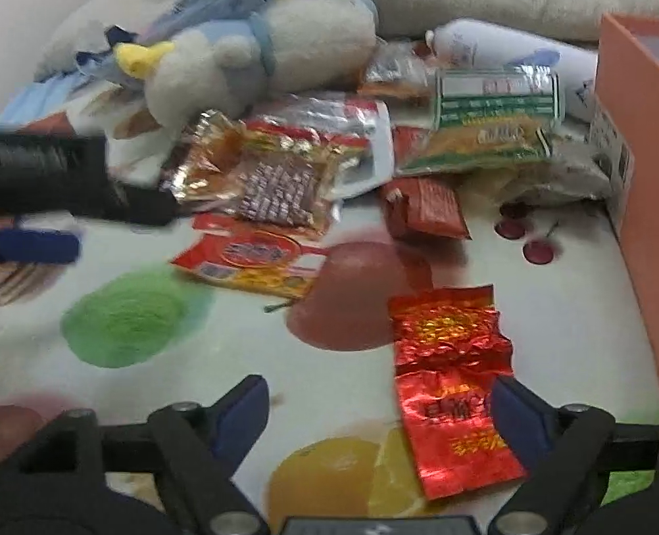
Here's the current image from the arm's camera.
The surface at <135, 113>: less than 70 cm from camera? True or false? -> true
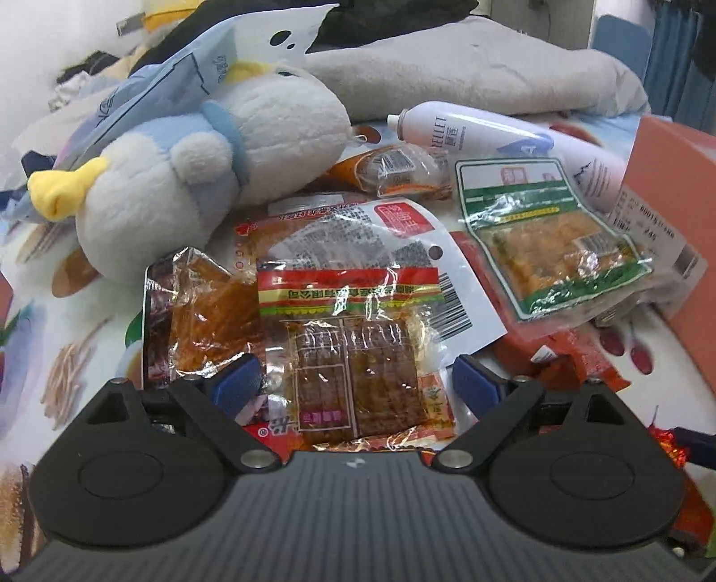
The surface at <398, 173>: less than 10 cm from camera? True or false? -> false
